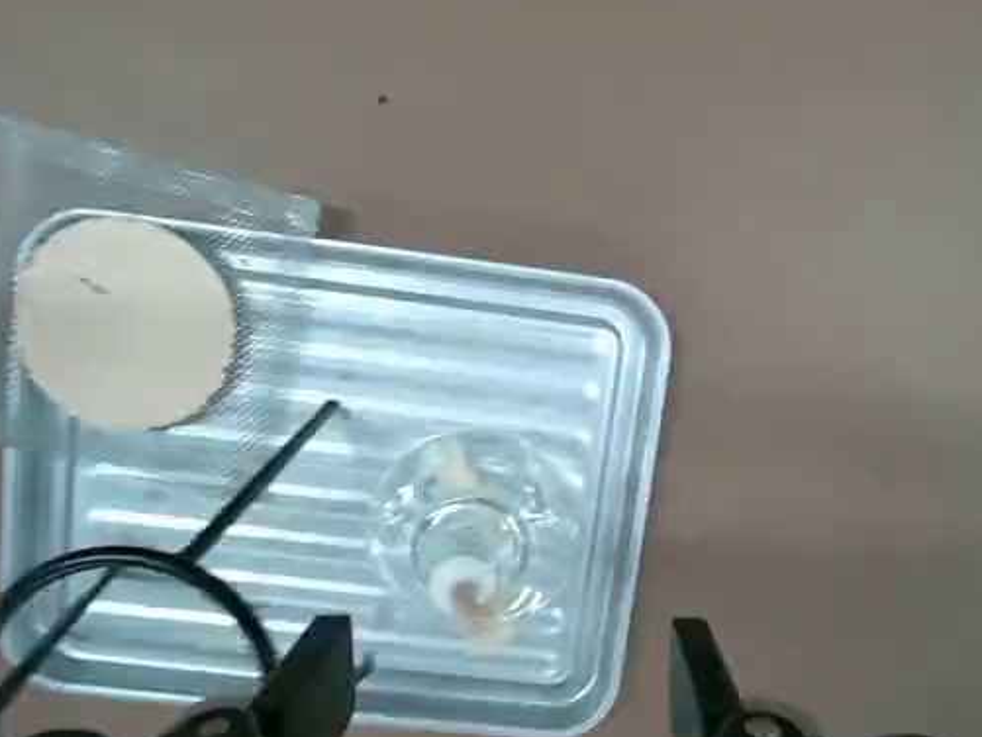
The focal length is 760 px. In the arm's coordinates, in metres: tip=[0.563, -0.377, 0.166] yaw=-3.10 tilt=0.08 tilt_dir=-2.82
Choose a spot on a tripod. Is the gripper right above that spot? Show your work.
Tripod: pixel (255, 483)
Going straight down, the gripper lands at: (511, 477)
Gap right in the image ~ -0.106 m
Gap up in the image ~ -0.002 m
Image right, in the arm's axes = (cos(yaw), sin(yaw)) = (cos(-3.10), sin(-3.10)) = (-0.999, -0.042)
Image up, in the arm's axes = (-sin(yaw), cos(yaw)) = (0.042, -0.999)
Move = gap right * image right + gap up * image up = -0.106 * (-0.999, -0.042) + (-0.002) * (0.042, -0.999) = (0.106, 0.006) m
Goal = tip + move = (0.563, -0.377) + (0.106, 0.006) = (0.669, -0.371) m
Length of the move = sqrt(0.106**2 + 0.006**2) = 0.106 m
Lined up (within 0.02 m)? 0.106 >= 0.02, so no
